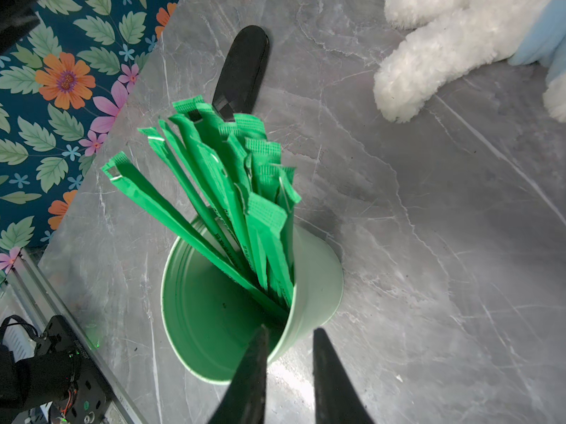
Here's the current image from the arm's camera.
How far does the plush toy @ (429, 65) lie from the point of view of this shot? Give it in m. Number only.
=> 0.222
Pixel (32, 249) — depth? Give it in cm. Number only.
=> 54.7
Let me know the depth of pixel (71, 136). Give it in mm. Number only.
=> 536
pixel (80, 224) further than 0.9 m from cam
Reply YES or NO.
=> NO.
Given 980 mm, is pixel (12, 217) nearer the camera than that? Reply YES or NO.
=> YES.
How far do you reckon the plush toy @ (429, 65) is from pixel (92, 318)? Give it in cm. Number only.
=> 58.4
